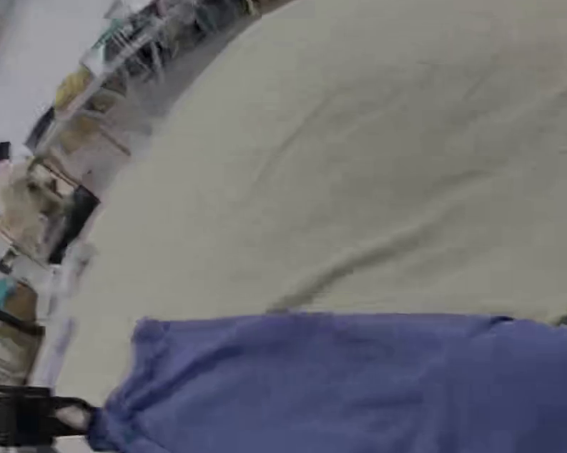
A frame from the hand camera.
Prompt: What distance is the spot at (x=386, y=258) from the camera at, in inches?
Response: Measured from the camera, the spot at (x=386, y=258) is 12.7 inches away.

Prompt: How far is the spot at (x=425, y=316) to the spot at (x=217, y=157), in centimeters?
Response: The spot at (x=425, y=316) and the spot at (x=217, y=157) are 53.7 centimeters apart.

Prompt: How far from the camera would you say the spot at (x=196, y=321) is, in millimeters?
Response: Along the camera's viewing axis, the spot at (x=196, y=321) is 437 millimeters out.

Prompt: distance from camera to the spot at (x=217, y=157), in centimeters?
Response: The spot at (x=217, y=157) sits 71.7 centimeters from the camera.

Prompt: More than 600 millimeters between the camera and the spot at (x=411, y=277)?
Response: No

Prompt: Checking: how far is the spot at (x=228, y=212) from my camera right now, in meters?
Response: Along the camera's viewing axis, the spot at (x=228, y=212) is 0.554 meters out.

